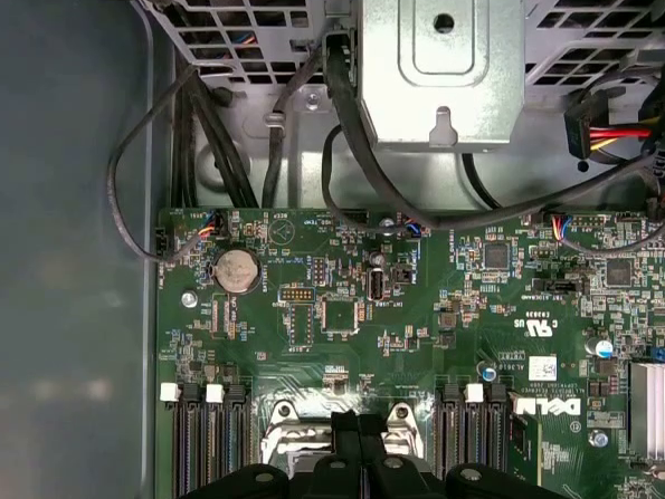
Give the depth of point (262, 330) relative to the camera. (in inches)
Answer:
8.3 in
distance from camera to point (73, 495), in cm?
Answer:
15.0 cm
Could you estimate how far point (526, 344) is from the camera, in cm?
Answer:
20.8 cm
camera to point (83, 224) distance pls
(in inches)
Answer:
6.2 in
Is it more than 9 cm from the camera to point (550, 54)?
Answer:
Yes
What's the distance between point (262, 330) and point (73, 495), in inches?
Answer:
3.7 in
